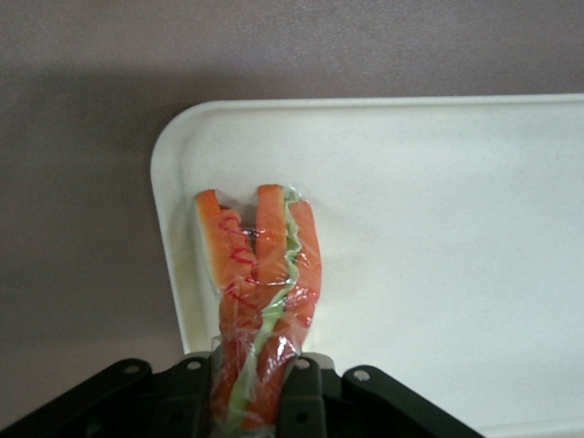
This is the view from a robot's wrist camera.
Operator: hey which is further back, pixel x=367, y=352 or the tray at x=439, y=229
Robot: pixel x=367, y=352
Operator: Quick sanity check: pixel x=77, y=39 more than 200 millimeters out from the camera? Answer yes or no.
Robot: no
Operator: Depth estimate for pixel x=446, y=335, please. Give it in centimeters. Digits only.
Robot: 23.6
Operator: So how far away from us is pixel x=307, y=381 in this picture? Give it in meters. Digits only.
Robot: 0.106
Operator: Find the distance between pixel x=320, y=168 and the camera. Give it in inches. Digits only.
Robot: 7.1
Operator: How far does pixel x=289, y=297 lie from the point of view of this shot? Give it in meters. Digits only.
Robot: 0.133
